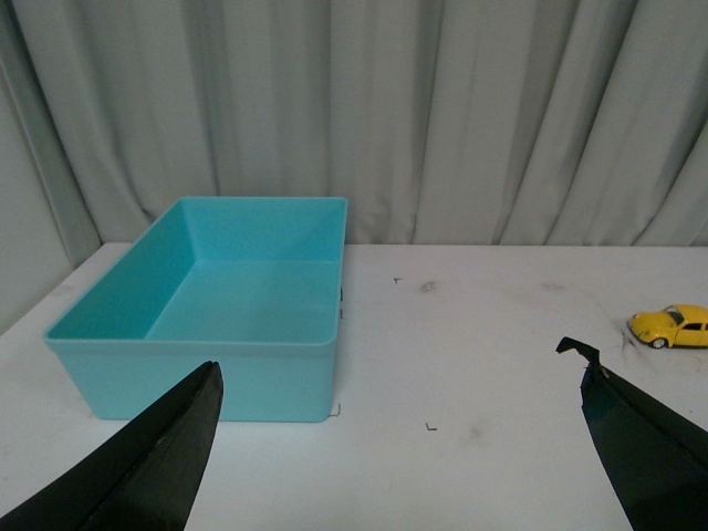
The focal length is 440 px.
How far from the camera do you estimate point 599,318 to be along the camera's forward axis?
560mm

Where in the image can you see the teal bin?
(221, 298)

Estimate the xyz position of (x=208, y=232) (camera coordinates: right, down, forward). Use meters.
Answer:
(-0.208, -0.056, 0.632)

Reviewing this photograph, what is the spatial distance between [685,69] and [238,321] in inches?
25.14

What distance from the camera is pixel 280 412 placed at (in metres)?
0.403

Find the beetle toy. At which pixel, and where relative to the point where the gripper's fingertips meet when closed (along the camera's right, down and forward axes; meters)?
(675, 325), offset (0.341, 0.037, 0.374)

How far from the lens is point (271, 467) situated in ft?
1.217

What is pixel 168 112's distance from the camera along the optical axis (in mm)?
567

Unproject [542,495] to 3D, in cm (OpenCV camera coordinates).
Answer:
(15.2, 17.9, 35.2)

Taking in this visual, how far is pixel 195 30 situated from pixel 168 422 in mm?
573

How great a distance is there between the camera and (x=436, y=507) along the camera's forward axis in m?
0.343

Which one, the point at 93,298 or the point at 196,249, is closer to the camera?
the point at 93,298

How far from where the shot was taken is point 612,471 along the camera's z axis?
90mm

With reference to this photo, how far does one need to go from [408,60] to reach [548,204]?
11.54 inches

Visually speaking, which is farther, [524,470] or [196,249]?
[196,249]

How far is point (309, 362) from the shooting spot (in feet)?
1.163

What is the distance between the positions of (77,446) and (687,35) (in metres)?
0.791

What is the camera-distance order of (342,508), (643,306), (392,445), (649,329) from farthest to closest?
(643,306)
(649,329)
(392,445)
(342,508)

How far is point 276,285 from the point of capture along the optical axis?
61.1 cm
